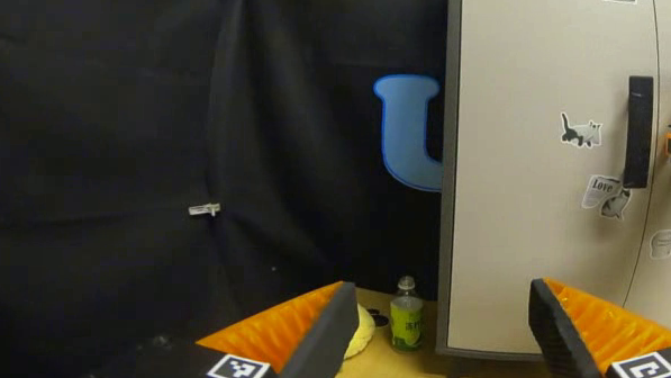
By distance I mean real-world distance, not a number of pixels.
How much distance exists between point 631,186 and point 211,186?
998 millimetres

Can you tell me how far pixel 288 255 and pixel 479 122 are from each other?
0.85 m

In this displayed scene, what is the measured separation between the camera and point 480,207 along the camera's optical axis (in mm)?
436

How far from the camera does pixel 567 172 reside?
1.211 ft

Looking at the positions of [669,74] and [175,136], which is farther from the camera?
[175,136]

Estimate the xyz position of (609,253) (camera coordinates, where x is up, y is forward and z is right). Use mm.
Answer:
(-118, 366, 342)

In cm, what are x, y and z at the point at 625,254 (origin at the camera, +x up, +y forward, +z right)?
(-12.3, 35.5, 36.2)

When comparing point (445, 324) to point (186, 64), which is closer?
point (445, 324)

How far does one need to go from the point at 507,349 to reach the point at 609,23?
56.3cm

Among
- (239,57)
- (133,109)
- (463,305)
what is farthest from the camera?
(239,57)

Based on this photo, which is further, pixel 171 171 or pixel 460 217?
pixel 171 171

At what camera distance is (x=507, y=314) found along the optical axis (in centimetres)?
46.3

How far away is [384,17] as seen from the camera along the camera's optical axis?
2.615 feet

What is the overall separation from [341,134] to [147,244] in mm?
622

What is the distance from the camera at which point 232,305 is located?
112.6cm

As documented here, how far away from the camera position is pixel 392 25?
0.80m

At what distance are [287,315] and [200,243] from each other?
3.173 feet

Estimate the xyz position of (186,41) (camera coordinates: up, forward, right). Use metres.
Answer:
(0.403, 0.829, -0.424)

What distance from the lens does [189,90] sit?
888mm

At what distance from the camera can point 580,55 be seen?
32.0 cm

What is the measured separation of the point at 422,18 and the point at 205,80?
2.029 feet

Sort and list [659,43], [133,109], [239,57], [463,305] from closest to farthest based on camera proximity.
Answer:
[659,43], [463,305], [133,109], [239,57]

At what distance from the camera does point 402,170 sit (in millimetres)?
895
